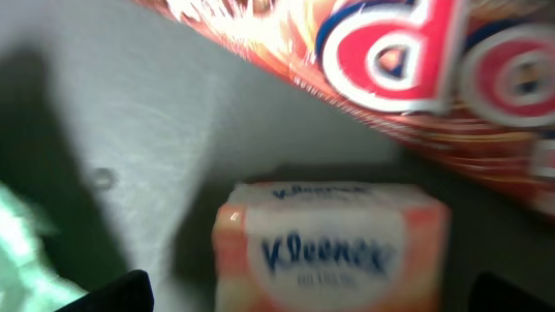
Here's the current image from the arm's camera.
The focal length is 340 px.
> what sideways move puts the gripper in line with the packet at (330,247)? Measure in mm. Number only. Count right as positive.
6
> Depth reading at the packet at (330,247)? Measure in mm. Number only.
74
